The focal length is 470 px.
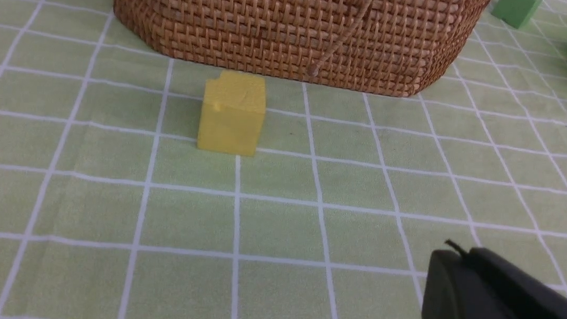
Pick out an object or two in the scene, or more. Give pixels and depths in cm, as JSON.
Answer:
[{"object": "basket", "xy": [305, 20], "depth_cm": 31.5}]

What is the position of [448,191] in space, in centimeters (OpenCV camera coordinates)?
(11.3, 2.2, 32.9)

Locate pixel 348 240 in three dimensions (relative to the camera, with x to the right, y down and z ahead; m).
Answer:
(0.037, 0.045, 0.267)

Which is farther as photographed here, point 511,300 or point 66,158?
point 66,158

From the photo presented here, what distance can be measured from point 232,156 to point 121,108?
7.3cm

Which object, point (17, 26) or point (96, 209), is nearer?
point (96, 209)

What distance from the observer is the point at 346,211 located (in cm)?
28.3

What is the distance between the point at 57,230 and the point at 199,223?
0.07 metres

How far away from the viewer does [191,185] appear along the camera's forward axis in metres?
0.26

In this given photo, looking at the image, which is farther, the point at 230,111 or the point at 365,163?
the point at 365,163

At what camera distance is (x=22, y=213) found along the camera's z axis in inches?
8.58

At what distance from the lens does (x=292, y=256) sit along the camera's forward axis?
24.7 cm

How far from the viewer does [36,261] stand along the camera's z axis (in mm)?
204

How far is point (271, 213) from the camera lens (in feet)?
0.86

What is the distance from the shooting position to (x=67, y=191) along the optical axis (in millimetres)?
234

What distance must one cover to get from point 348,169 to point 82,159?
16.2 cm

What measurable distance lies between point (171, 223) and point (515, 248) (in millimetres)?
217

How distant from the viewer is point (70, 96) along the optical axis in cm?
28.3
